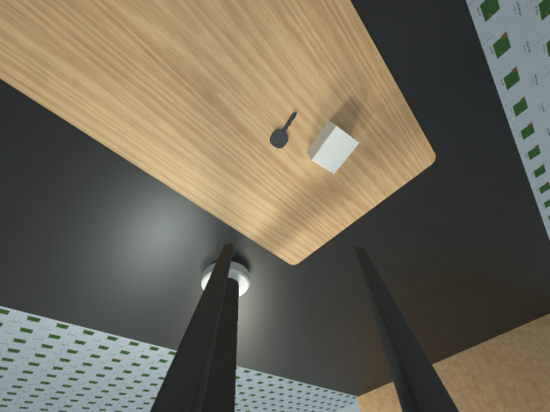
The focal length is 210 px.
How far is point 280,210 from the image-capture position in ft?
1.143

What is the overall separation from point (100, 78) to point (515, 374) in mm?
1222

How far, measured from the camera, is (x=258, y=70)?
241 millimetres

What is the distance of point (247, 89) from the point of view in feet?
0.819

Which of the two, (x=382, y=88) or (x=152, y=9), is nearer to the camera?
(x=152, y=9)

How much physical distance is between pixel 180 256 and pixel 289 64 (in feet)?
1.113

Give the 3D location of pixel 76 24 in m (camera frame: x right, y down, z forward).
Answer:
(-0.190, -0.175, 0.205)

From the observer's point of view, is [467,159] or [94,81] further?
[467,159]

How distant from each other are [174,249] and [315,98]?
32.4 centimetres

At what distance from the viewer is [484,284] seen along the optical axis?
1.773 feet

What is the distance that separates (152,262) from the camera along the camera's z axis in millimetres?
380

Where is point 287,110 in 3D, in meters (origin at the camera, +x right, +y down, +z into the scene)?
(0.016, -0.120, 0.267)

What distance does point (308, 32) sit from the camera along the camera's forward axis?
22.7 centimetres

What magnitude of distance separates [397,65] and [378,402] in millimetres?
1176

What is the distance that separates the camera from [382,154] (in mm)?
314

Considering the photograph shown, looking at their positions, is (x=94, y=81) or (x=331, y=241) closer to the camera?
(x=94, y=81)

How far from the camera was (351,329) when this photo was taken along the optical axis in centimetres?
59.2
